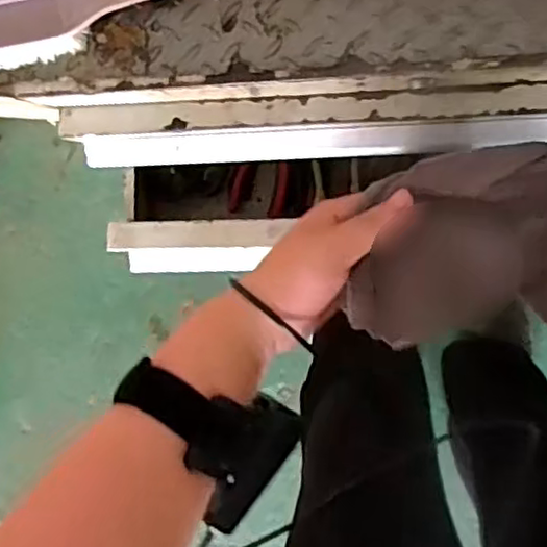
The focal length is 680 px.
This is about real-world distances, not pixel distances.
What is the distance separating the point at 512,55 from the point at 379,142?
163 mm

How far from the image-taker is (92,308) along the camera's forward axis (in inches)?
63.06

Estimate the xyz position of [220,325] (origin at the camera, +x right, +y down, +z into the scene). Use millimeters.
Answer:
(-26, 24, 364)

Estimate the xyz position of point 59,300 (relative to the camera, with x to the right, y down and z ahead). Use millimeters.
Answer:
(-467, 47, 1594)

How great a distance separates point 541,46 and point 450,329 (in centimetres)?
19.4

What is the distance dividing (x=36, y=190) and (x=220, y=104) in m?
1.08

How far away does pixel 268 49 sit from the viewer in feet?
1.51

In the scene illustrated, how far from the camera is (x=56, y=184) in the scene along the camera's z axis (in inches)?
59.60

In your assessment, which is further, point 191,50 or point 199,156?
point 199,156

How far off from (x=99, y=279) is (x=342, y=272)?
1.30 meters

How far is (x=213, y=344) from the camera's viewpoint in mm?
364

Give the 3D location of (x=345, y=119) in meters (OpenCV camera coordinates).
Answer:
(0.055, -0.119, 0.505)

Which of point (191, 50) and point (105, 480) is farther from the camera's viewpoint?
point (191, 50)

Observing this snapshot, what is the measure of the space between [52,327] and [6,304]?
10.8 centimetres

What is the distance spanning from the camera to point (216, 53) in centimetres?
46.8

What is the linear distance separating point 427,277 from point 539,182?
0.08m

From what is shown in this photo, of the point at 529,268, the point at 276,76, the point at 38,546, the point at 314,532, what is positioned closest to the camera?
the point at 38,546

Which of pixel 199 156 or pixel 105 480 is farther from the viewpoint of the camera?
pixel 199 156

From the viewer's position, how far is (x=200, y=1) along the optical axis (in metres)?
0.47

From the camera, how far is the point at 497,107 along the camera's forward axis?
473mm

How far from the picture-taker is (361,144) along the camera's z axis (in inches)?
22.19

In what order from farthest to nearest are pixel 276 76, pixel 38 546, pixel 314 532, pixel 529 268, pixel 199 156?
pixel 314 532 → pixel 199 156 → pixel 276 76 → pixel 529 268 → pixel 38 546

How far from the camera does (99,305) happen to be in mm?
1601
